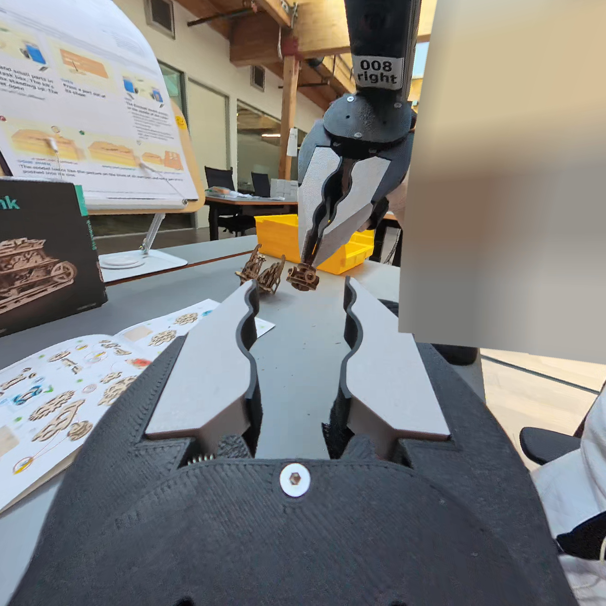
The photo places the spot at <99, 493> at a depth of 2 inches.
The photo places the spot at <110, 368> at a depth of 10 inches.
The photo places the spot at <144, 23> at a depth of 132 inches.
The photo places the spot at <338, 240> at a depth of 8 inches.
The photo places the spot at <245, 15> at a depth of 169 inches.
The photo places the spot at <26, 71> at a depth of 14 inches.
